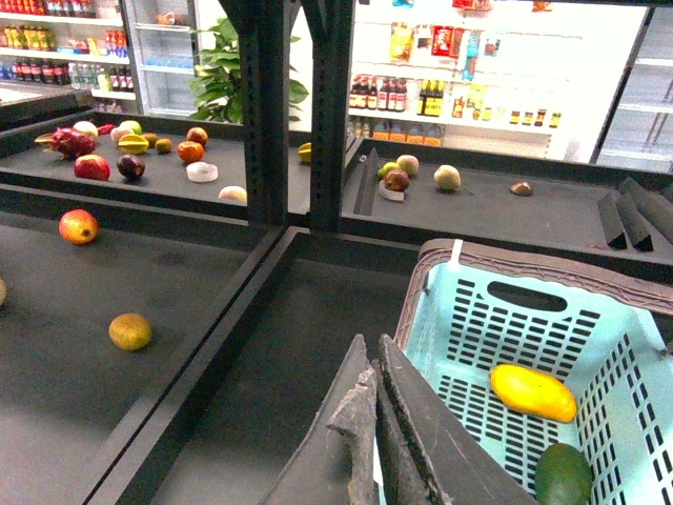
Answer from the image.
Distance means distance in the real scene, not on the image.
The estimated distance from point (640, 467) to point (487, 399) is 21.3 centimeters.
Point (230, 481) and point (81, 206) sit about 82.3 centimeters from each other.
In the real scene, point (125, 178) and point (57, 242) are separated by 42.8 centimeters, point to point.
